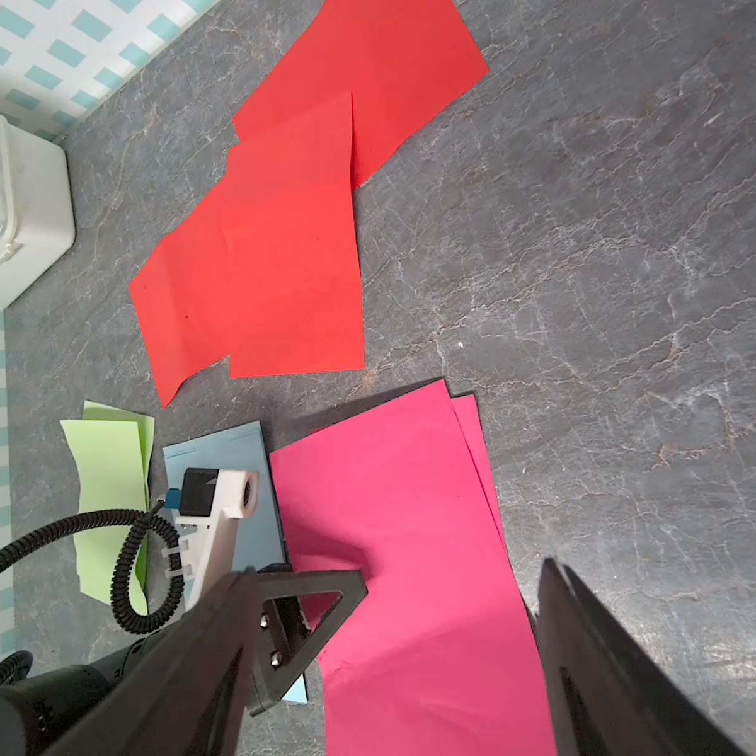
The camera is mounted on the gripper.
**Is the light blue paper sheet at pixel column 214, row 451 inside 30 centimeters of the manipulator's finger tips? Return a boolean.**
False

